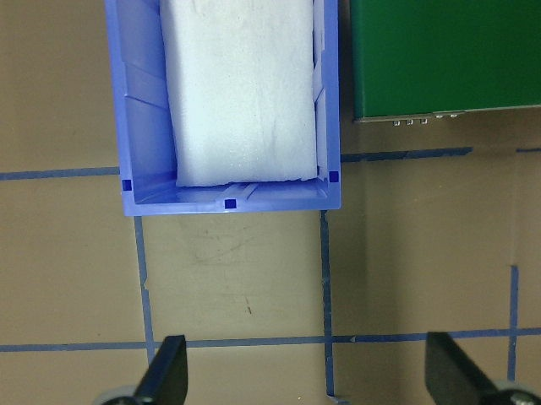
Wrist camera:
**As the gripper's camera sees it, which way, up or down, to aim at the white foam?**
Up

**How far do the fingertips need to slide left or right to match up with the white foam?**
Left: 52mm

